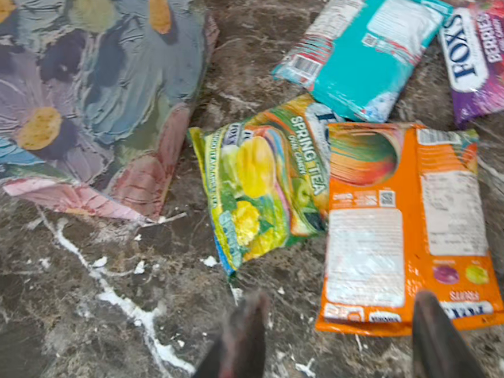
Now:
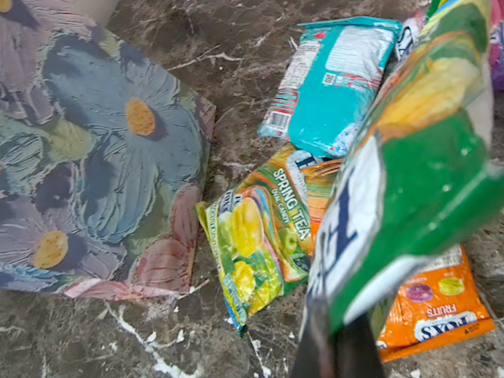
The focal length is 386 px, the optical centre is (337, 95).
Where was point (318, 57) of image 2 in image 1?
[360, 14]
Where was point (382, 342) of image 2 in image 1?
[396, 315]
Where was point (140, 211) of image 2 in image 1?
[138, 116]
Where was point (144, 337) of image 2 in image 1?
[89, 260]
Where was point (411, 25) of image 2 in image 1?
[463, 15]
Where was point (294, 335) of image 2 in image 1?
[284, 291]
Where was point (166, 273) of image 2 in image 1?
[143, 194]
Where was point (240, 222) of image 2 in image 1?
[249, 159]
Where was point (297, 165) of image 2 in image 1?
[318, 117]
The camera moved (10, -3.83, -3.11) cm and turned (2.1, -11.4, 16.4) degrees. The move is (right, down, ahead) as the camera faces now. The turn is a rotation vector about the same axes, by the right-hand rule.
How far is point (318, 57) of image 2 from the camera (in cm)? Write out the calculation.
In image 1: (360, 14)
Lens distortion: small
Corrected for the turn = (360, 14) rotated by (-2.1, 11.4, -16.4) degrees = (415, 12)
Disparity in x = 415 − 318 = 97 px
Pixels from centre = 415 − 337 = 78 px
Depth = (focal length × move right − pixels from centre × move ahead) ÷ disparity = (386 × 10 − 78 × (-3.11)) ÷ 97 = (3860 − (-242.58)) ÷ 97 = 4102.58 ÷ 97 = 42.3 cm
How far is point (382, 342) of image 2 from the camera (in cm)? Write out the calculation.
In image 1: (396, 315)
Lens distortion: small, but non-square pixels can throw off triangulation
Depth by eye ≈ 27.7 cm
